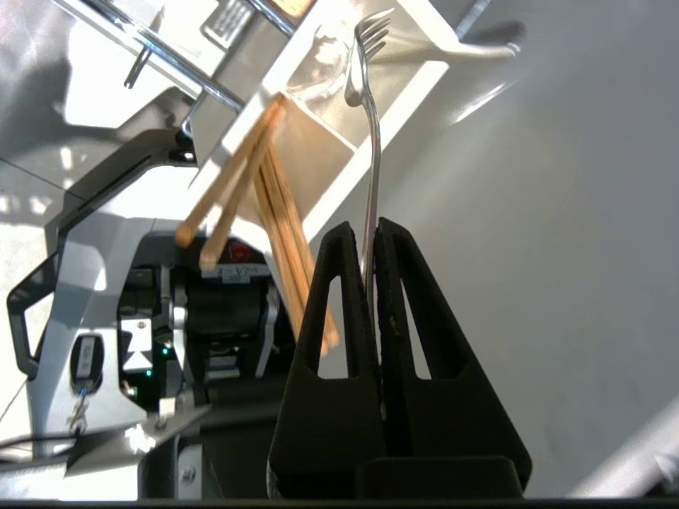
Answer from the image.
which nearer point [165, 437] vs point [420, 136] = Point [420, 136]
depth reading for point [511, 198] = 25.9 centimetres
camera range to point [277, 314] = 70.6 centimetres
